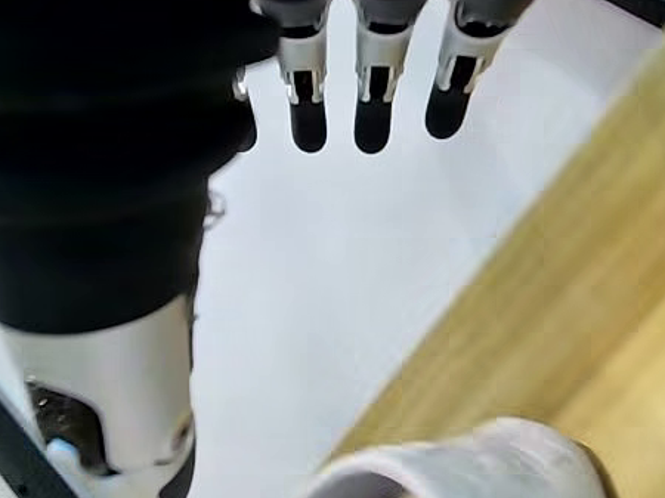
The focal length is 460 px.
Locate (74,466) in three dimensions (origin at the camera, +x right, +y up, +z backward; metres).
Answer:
(-0.044, -0.037, -0.076)

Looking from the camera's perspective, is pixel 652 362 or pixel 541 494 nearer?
pixel 541 494

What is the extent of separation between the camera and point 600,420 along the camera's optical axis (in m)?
0.201

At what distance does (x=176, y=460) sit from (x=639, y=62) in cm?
32.4

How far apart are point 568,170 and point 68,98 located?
10.05 inches

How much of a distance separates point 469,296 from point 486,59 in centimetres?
15.3

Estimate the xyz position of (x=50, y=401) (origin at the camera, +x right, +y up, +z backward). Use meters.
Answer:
(-0.040, -0.022, -0.063)

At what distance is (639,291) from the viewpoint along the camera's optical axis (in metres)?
0.231

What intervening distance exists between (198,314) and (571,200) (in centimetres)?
26.5

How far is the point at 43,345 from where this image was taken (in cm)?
5.4

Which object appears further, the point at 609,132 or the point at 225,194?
the point at 225,194

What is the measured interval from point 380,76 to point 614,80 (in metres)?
0.213

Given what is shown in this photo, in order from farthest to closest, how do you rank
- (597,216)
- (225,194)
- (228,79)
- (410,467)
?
1. (225,194)
2. (597,216)
3. (410,467)
4. (228,79)

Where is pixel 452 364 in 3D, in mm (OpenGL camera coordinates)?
(65, -63, -262)

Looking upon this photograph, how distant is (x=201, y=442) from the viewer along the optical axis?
14.08 inches

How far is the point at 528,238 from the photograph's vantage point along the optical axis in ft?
0.836

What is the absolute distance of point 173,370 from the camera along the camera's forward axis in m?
0.069

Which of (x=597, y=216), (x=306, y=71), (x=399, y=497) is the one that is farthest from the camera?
(x=597, y=216)

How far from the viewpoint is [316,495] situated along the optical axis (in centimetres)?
14.5

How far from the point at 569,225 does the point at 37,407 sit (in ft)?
0.810

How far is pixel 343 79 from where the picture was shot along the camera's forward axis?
0.334 meters

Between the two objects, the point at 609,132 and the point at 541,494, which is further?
the point at 609,132

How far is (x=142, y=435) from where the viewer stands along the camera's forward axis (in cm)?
7.1
